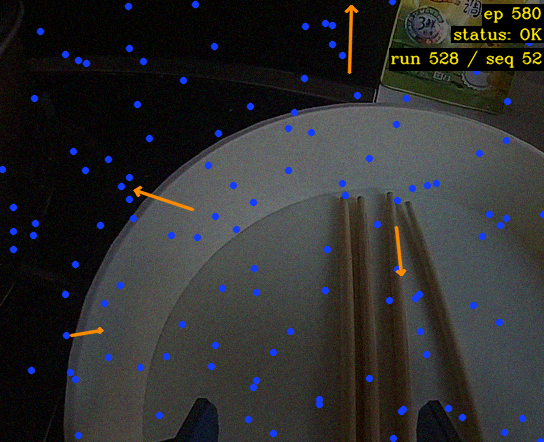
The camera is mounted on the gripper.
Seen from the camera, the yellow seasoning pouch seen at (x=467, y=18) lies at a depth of 31.0 cm.
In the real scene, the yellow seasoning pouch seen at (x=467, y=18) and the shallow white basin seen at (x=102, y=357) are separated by 37.0 cm, point to point.
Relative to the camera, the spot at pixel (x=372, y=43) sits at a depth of 30.6 cm.
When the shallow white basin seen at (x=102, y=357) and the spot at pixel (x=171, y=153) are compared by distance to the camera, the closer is the shallow white basin seen at (x=102, y=357).
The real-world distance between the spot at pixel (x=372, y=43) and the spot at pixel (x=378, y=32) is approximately 1.1 cm.
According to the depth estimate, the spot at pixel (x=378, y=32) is 29.7 cm from the camera.
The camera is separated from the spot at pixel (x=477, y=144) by 21.0 cm.
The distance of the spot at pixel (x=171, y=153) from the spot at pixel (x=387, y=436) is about 23.5 cm.
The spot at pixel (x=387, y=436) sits 15.5 cm from the camera.
